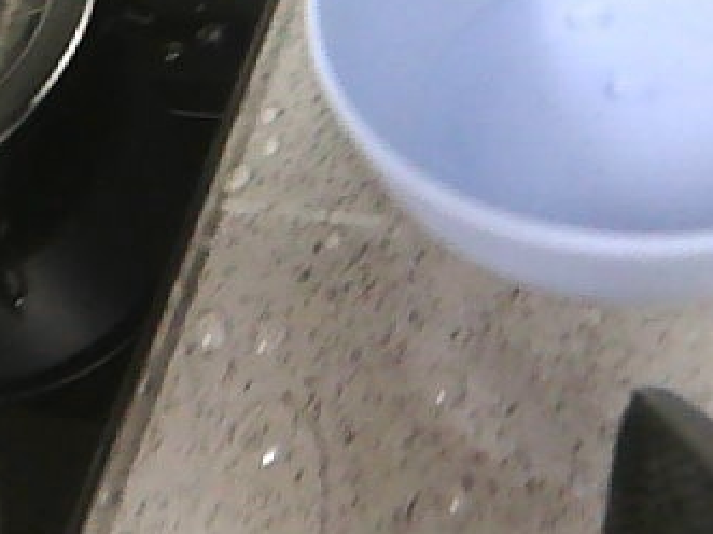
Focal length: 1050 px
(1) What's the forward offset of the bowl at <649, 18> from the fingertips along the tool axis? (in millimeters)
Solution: 191 mm
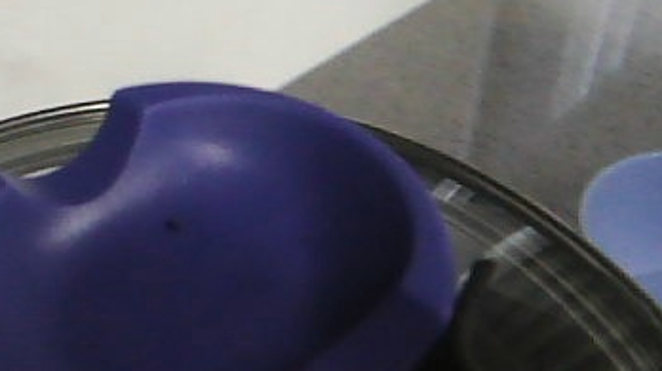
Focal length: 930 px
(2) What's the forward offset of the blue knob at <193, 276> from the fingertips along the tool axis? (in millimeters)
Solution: 9 mm
